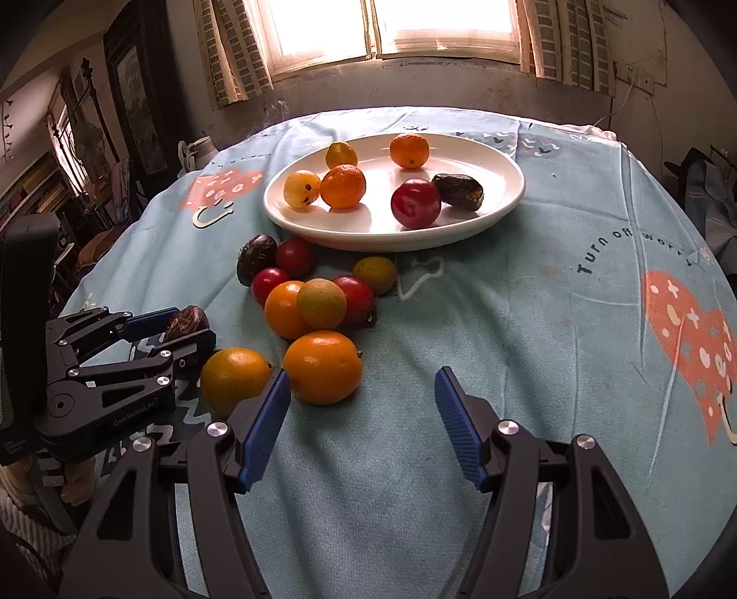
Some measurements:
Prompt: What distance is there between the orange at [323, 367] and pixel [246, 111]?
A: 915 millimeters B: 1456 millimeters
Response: B: 1456 millimeters

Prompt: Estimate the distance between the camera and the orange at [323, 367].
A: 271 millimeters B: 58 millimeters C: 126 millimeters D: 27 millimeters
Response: C: 126 millimeters

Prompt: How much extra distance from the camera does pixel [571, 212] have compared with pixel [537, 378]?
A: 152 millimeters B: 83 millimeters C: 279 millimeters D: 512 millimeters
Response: B: 83 millimeters

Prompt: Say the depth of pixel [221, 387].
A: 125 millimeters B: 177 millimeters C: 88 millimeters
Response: A: 125 millimeters

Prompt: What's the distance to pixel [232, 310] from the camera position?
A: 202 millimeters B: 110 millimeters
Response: A: 202 millimeters

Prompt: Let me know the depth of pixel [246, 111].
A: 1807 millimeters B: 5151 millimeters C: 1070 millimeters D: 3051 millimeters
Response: C: 1070 millimeters

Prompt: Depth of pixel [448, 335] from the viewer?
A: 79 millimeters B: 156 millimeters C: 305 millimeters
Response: B: 156 millimeters

